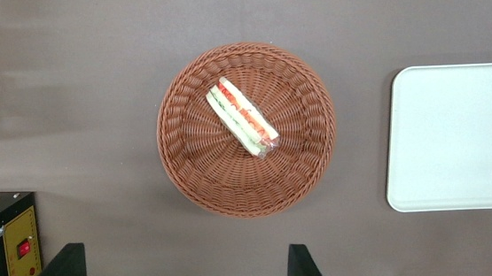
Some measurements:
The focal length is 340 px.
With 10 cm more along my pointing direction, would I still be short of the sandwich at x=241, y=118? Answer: yes
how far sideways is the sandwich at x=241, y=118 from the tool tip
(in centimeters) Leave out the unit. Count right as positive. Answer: +5.4
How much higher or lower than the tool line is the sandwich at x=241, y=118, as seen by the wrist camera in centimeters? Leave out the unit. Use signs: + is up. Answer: +2.4
